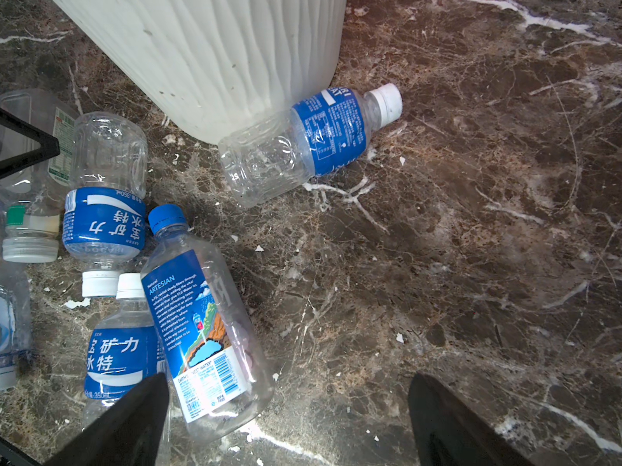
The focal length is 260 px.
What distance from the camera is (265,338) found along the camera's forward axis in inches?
9.43

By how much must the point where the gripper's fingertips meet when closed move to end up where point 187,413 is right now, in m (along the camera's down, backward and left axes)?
(0.063, -0.076, 0.074)

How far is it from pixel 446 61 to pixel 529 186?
0.14 meters

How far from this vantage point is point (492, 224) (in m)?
0.25

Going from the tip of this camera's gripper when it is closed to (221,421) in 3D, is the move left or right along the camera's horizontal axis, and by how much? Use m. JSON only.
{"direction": "left", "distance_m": 0.050}

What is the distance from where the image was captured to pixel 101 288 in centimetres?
21.2

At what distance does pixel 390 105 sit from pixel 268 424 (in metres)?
0.28

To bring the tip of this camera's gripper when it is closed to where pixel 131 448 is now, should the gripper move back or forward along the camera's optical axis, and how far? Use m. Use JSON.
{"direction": "back", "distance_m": 0.022}

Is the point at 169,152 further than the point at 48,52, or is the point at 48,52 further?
the point at 48,52

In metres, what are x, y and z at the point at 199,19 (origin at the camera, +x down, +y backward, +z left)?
(-0.112, -0.145, 0.063)

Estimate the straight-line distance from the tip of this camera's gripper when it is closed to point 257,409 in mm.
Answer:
108

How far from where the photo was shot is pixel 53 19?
33.9 centimetres

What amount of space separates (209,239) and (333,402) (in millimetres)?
185

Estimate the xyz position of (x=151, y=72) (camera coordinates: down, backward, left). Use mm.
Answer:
(-107, -179, 114)

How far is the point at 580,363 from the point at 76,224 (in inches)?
16.81

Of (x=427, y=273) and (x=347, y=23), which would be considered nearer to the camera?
(x=427, y=273)

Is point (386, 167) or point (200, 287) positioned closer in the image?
point (200, 287)

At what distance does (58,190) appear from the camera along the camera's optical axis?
259mm

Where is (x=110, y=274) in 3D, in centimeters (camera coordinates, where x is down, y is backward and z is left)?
(3.5, -21.8, 18.1)

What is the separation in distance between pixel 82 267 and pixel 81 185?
0.328ft

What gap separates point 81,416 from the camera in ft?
0.75

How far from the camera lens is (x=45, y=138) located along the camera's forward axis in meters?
0.22

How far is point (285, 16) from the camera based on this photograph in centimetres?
16.9

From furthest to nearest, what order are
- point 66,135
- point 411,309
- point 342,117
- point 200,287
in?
point 66,135
point 411,309
point 342,117
point 200,287

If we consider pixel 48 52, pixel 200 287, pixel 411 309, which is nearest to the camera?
pixel 200 287

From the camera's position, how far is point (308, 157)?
220 mm
